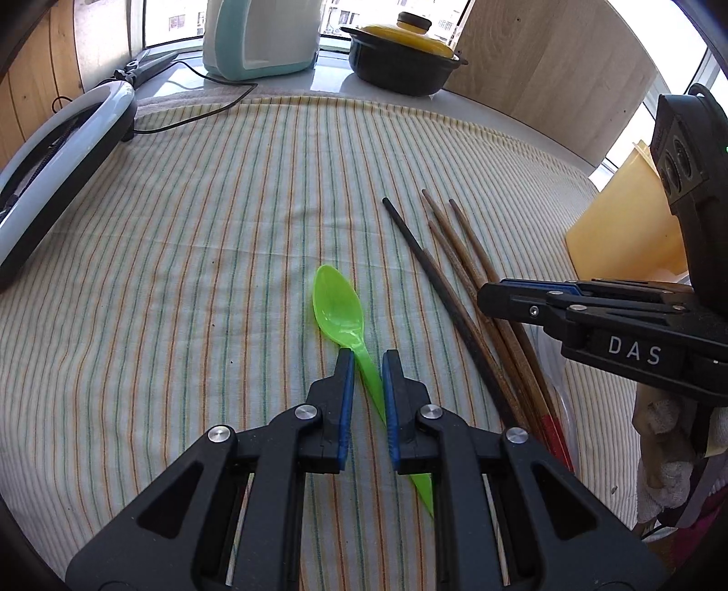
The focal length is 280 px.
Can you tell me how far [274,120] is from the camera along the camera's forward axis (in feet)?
0.690

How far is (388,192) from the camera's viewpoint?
19.5 centimetres

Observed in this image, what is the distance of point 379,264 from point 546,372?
0.133 m

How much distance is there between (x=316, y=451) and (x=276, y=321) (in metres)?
0.077

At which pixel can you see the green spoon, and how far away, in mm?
(339,305), 137 mm

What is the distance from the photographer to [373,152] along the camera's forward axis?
0.712ft

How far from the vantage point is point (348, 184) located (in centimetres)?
18.9

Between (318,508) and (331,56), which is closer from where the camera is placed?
(318,508)

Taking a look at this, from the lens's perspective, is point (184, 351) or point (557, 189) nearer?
point (184, 351)

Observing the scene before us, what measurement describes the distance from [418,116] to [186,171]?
0.255 meters

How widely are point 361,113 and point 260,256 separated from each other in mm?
202

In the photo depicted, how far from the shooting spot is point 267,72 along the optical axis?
0.843ft

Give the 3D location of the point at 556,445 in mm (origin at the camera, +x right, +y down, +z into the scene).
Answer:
(112, 91, 116)

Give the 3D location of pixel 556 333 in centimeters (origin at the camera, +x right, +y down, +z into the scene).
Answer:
(8.3, 2.0, 10.1)

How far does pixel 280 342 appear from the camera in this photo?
12.6 cm

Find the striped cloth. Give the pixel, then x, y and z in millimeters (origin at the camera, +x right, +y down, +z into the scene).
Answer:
(205, 255), at (-87, -18, 135)

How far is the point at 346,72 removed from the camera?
32.4 centimetres

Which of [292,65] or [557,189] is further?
[557,189]

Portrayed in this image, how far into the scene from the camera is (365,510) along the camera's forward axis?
0.322ft
